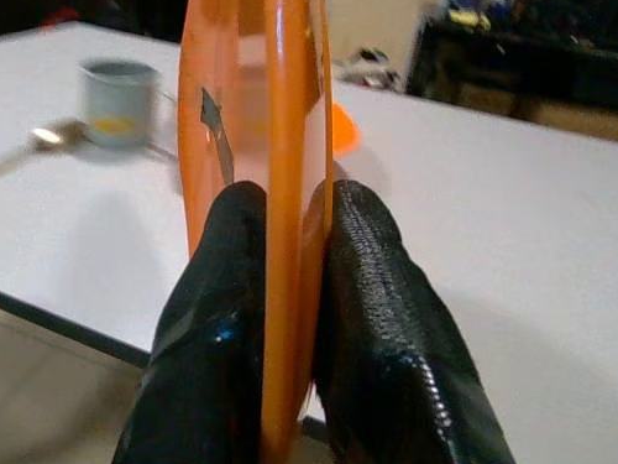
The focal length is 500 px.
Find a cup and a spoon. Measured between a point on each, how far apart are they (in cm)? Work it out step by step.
Cup: at (120, 87), depth: about 47.8 cm
Spoon: at (59, 136), depth: about 48.8 cm
Gap in the image plane: about 7.7 cm
Depth gap = 48.8 - 47.8 = 1.0 cm
Total distance = sqrt(gap in the image plane^2 + depth gap^2) = sqrt(7.7^2 + 1.0^2) = 7.8 cm
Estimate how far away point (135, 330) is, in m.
0.306
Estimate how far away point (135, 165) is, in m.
0.494
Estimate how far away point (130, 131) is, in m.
0.500
